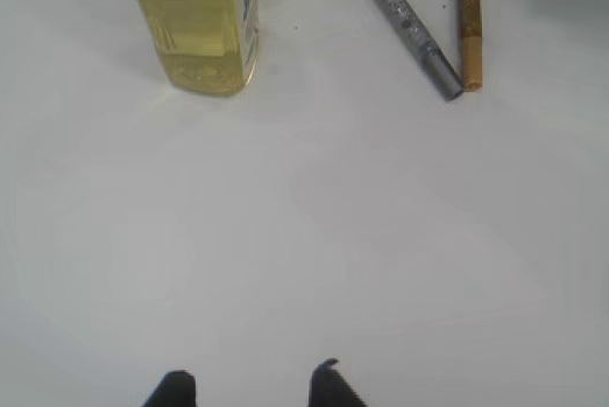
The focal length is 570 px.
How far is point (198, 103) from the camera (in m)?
0.39
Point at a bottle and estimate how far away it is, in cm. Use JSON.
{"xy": [202, 48], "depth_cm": 34.0}
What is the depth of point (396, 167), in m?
0.37
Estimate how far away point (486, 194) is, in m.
0.36
